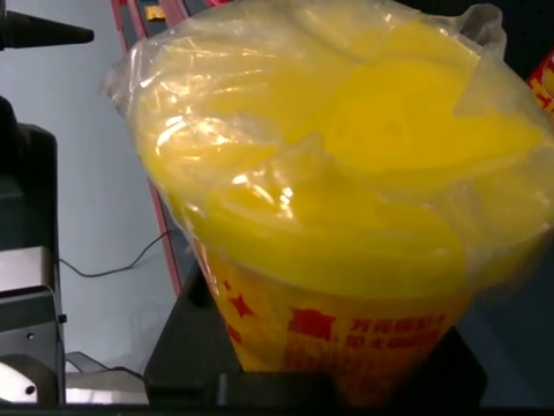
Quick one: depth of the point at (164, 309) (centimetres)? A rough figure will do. About 110 centimetres from the camera.
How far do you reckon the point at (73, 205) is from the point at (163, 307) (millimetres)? Somewhere around 482 millimetres.
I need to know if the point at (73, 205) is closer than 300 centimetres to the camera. Yes
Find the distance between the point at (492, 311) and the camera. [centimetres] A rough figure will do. Somewhere near 29 centimetres.
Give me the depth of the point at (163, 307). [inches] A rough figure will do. I'd estimate 44 inches.
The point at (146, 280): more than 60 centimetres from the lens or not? Yes
